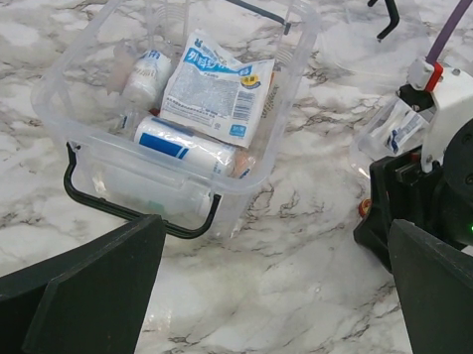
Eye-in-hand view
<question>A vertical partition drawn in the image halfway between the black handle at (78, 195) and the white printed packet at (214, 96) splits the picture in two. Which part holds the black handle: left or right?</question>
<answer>left</answer>
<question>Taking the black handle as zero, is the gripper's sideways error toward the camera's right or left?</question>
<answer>right</answer>
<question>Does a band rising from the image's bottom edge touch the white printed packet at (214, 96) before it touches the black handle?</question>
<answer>no</answer>
